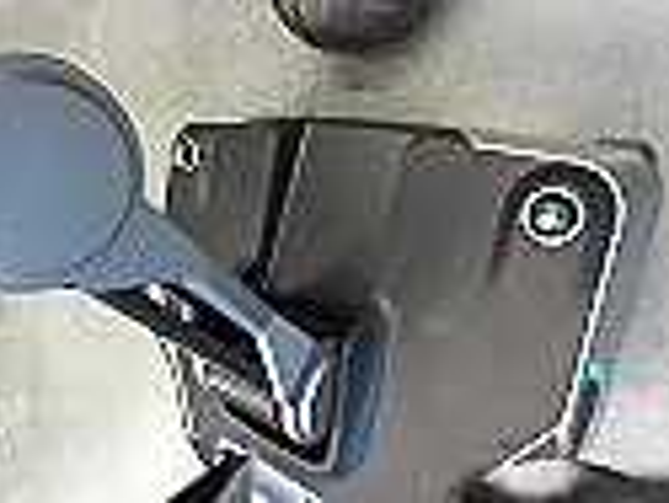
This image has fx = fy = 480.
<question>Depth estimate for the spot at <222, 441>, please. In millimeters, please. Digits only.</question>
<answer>720</answer>
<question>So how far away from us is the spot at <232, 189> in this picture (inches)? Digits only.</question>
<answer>27.8</answer>
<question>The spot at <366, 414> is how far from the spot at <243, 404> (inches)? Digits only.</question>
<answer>6.1</answer>
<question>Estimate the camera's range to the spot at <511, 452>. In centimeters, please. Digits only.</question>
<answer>46.9</answer>
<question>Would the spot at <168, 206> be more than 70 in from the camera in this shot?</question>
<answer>no</answer>
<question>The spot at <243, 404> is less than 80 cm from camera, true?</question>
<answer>yes</answer>
